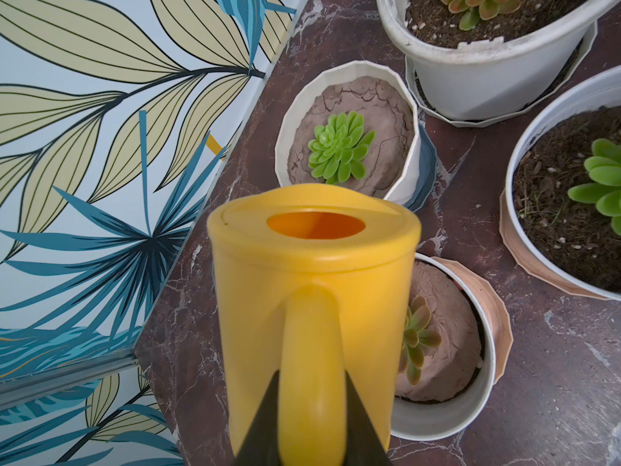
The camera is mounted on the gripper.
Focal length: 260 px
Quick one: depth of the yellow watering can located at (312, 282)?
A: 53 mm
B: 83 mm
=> B
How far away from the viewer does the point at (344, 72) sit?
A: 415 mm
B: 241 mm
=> B
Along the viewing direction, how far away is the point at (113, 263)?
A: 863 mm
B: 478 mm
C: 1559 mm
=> B
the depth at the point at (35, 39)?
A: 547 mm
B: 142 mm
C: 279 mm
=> C
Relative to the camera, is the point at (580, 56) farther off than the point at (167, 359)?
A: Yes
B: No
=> B
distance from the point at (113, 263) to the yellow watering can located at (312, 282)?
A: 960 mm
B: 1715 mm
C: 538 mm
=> C
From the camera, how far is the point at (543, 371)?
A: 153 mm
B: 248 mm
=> B
